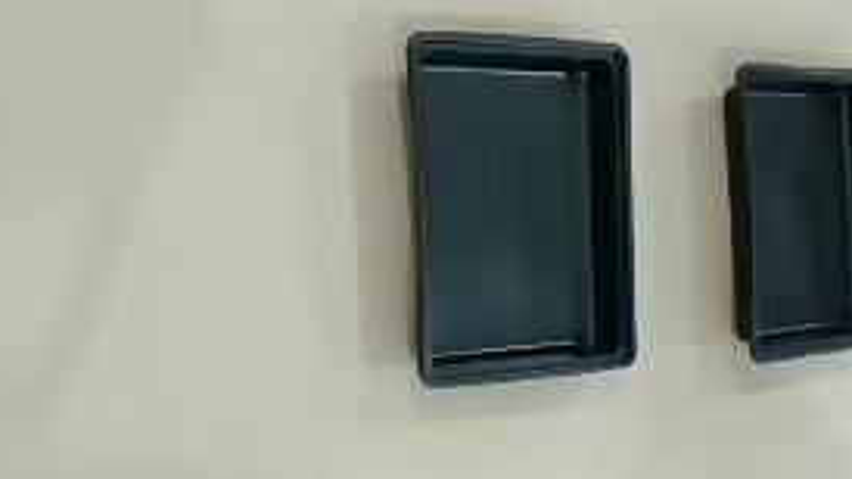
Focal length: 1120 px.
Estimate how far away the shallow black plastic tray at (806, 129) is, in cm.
75.2
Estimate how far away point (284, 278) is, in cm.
57.9
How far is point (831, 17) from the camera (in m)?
0.74
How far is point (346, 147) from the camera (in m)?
0.59
